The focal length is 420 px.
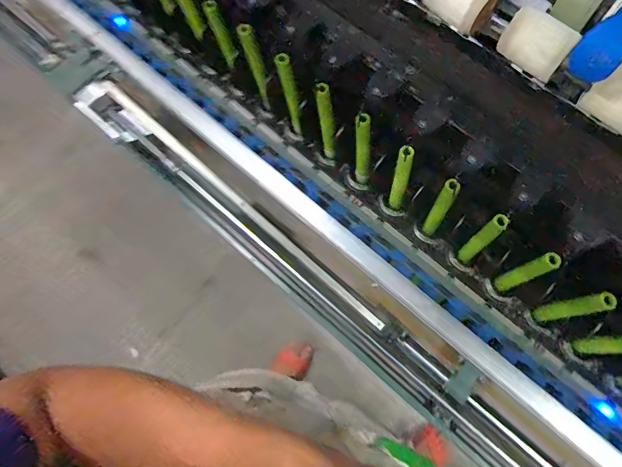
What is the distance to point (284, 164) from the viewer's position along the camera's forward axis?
0.78 m

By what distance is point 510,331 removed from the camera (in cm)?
62.5

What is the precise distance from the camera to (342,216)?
72.7cm

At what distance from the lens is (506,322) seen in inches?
24.60

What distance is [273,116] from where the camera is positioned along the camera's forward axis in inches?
28.74

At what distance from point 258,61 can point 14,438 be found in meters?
0.50

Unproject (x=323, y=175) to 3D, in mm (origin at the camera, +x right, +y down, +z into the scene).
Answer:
(24, -99, 708)

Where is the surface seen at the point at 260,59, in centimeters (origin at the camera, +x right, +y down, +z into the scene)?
(-7.3, -26.3, 62.7)

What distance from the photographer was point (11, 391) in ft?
1.22

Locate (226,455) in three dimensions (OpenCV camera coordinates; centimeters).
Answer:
(-5.9, 16.4, 36.0)

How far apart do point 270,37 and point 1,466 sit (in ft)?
1.75

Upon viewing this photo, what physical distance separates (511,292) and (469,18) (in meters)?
0.45

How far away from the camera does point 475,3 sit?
0.27 meters

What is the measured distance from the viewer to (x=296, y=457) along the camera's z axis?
0.32 meters

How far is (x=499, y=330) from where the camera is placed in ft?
2.08
